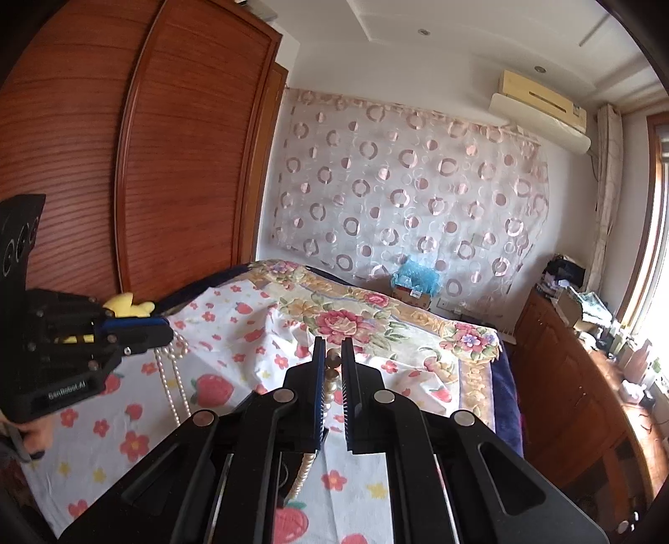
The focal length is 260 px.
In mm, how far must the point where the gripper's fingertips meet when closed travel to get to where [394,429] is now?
66

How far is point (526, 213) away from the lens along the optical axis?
4.945 feet

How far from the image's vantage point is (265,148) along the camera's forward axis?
1.990 metres

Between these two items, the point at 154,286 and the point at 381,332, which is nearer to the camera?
the point at 154,286

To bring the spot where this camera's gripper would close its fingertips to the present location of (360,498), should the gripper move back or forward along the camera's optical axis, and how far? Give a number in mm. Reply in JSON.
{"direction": "forward", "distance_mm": 133}

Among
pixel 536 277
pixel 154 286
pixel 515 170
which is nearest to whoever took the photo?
pixel 154 286

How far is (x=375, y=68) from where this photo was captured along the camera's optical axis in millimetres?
1577

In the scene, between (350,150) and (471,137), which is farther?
(350,150)

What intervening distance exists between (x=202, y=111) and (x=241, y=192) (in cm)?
51.5

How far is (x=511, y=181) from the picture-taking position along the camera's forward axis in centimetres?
148.7

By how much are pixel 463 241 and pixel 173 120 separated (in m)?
1.984

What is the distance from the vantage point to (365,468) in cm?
31.1

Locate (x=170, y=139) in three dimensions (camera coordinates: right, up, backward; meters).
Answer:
(-0.623, 0.544, -0.724)

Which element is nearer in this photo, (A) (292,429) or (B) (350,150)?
(A) (292,429)

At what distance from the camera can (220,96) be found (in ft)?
2.744

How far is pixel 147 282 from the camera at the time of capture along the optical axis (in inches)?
33.98

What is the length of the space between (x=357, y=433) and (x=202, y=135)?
118.5 cm

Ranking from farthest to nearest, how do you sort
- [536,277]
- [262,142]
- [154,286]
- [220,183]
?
[262,142]
[536,277]
[220,183]
[154,286]

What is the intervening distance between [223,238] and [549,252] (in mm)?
2321

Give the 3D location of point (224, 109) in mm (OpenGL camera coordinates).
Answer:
(-495, 779, -898)

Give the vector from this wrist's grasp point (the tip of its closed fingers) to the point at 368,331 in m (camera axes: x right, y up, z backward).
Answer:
(0.158, -0.190, -1.029)

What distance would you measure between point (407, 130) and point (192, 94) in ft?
5.059

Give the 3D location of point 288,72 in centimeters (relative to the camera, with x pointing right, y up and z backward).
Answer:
(-41.5, 193.3, -176.6)

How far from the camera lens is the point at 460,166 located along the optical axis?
5.327 feet

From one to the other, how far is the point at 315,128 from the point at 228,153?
1140 millimetres

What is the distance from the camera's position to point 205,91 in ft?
2.462

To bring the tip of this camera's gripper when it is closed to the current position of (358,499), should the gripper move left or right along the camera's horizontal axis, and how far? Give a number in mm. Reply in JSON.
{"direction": "right", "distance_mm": 33}
